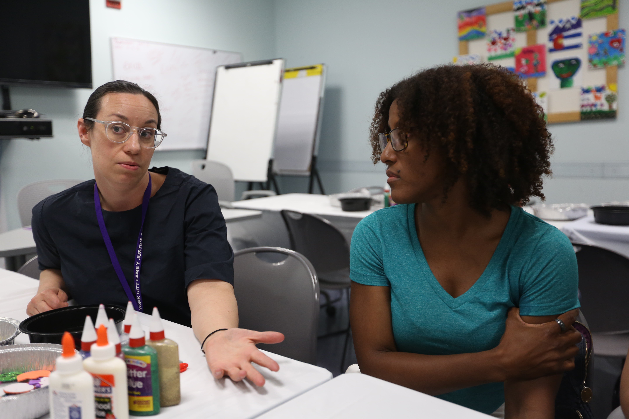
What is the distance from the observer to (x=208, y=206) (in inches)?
53.6

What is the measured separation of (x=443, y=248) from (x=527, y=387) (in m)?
0.34

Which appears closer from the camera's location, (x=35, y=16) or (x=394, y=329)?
(x=394, y=329)

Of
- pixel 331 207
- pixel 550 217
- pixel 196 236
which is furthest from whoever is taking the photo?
pixel 331 207

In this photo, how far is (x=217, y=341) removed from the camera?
922 millimetres

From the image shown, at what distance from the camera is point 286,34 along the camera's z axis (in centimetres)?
584

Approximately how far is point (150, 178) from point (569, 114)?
12.3ft

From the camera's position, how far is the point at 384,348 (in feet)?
3.65

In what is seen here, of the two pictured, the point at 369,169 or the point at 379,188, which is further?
the point at 369,169

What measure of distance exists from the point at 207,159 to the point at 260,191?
3.91 ft

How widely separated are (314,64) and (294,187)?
4.83ft

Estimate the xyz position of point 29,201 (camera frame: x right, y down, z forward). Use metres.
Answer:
(-1.73, -0.05, 2.90)

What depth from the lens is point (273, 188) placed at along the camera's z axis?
19.0 feet

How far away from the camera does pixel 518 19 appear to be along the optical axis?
410 cm

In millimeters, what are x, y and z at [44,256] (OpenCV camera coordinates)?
(-797, 140, 1409)

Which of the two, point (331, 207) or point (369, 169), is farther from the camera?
point (369, 169)

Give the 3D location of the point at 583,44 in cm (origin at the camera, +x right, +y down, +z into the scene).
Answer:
(216, -133, 384)

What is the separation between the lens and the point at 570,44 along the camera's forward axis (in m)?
3.90

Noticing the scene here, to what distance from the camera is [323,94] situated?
522 centimetres

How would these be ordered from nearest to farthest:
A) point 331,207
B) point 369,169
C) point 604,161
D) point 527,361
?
point 527,361 < point 331,207 < point 604,161 < point 369,169

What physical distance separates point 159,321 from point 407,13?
4.73 metres

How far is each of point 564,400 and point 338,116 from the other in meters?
4.62

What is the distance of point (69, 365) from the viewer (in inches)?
22.4
